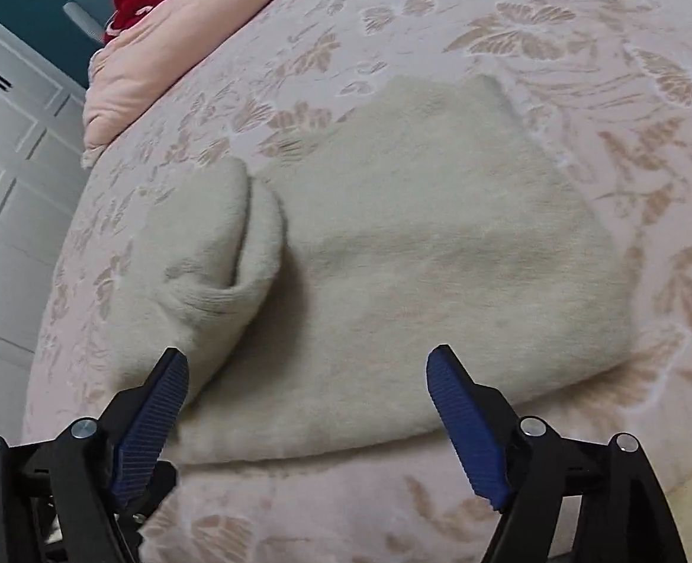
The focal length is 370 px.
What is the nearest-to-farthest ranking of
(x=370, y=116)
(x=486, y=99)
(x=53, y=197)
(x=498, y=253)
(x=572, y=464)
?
(x=572, y=464) < (x=498, y=253) < (x=486, y=99) < (x=370, y=116) < (x=53, y=197)

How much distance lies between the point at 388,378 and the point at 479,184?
0.109m

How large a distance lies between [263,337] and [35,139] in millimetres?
1949

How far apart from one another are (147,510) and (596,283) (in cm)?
22.3

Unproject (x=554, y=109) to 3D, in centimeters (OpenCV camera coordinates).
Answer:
(16.0, -12.4, 22.1)

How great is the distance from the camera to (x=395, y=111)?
10.27 inches

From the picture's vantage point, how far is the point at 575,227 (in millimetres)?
144

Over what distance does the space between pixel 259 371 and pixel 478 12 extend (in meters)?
0.422

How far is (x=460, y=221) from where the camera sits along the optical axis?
17.7cm

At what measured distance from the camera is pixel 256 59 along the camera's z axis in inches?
22.15

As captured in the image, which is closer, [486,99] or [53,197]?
[486,99]

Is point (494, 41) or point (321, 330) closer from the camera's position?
point (321, 330)

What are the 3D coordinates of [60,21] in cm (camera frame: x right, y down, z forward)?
(-155.6, -143.9, 117.4)

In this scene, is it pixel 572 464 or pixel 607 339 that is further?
pixel 607 339

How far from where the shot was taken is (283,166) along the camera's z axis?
0.338 metres

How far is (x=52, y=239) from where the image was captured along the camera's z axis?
1252 millimetres

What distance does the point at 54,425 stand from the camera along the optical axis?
408 millimetres

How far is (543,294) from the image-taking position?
0.479 feet

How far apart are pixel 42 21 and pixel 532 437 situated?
2.505m

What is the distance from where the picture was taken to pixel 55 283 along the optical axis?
0.659 meters

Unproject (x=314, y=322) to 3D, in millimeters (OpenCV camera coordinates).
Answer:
(-18, 23, 211)

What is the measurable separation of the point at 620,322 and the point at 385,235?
0.132 metres

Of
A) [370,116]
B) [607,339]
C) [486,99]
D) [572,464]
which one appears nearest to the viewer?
[572,464]
